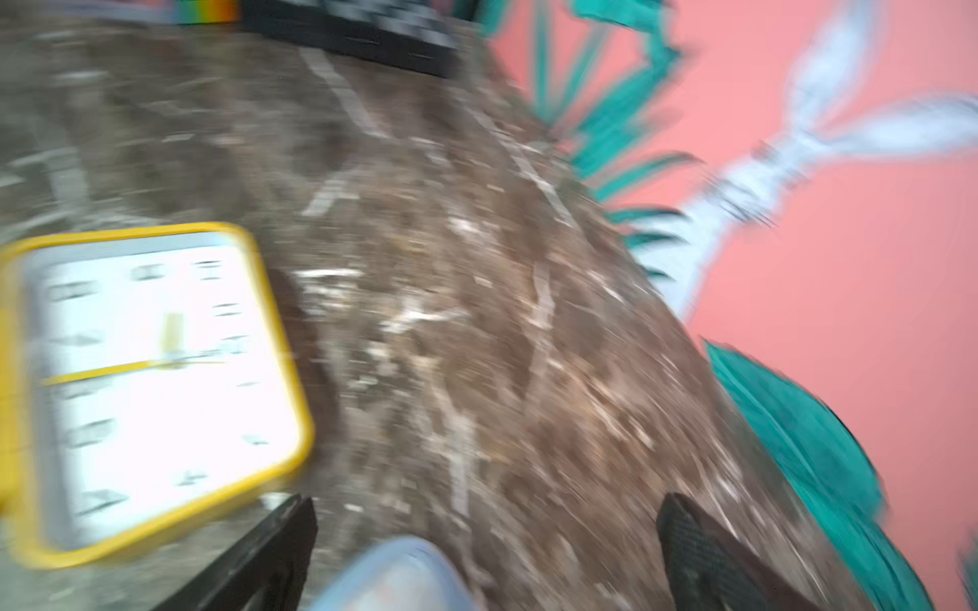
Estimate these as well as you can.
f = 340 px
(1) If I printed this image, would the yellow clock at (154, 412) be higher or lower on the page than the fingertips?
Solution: Higher
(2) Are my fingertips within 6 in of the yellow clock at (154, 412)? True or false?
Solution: False
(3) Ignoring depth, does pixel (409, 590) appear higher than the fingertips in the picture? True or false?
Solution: False
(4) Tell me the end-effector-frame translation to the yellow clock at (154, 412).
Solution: 7.2 in left, 1.7 in down, 3.2 in forward
